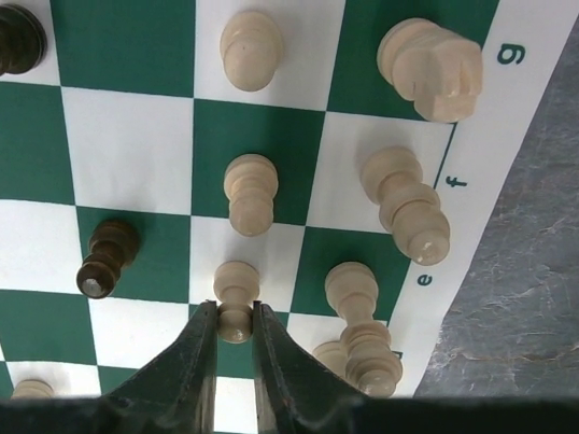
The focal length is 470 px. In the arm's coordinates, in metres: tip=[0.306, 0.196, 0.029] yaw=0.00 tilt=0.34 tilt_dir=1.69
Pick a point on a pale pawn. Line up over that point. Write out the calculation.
Pale pawn: at (236, 287)
Going straight down, the gripper lands at: (234, 314)
Gap right in the image: about 0.000 m
Gap up in the image: about 0.006 m
Image right, in the arm's axes = (cos(yaw), sin(yaw)) = (cos(0.00), sin(0.00)) = (1.000, 0.000)
Image up, in the arm's axes = (-sin(yaw), cos(yaw)) = (0.000, 1.000)
Move = gap right * image right + gap up * image up = 0.000 * (1.000, 0.000) + 0.006 * (0.000, 1.000) = (0.000, 0.006) m
New position = tip + move = (0.306, 0.196) + (0.000, 0.006) = (0.306, 0.202) m
Length of the move = sqrt(0.000^2 + 0.006^2) = 0.006 m
Already lined up (within 0.02 m)? 0.006 < 0.02, so yes
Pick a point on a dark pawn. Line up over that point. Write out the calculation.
Dark pawn: at (108, 254)
Going straight down, the gripper lands at: (234, 314)
Gap right in the image: about -0.038 m
Gap up in the image: about 0.023 m
Image right, in the arm's axes = (cos(yaw), sin(yaw)) = (cos(0.00), sin(0.00)) = (1.000, 0.000)
Image up, in the arm's axes = (-sin(yaw), cos(yaw)) = (0.000, 1.000)
Move = gap right * image right + gap up * image up = -0.038 * (1.000, 0.000) + 0.023 * (0.000, 1.000) = (-0.038, 0.023) m
New position = tip + move = (0.306, 0.196) + (-0.038, 0.023) = (0.268, 0.219) m
Length of the move = sqrt((-0.038)^2 + 0.023^2) = 0.044 m
Already lined up (within 0.02 m)? 0.044 >= 0.02, so no
